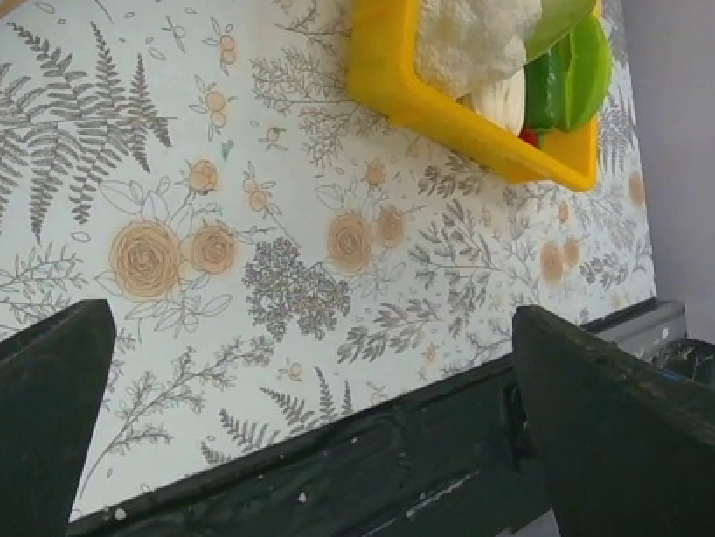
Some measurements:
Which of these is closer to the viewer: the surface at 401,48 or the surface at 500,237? surface at 401,48
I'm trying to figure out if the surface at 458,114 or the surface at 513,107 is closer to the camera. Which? surface at 458,114
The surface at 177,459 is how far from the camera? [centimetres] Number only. 34.9
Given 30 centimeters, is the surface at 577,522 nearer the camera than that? yes
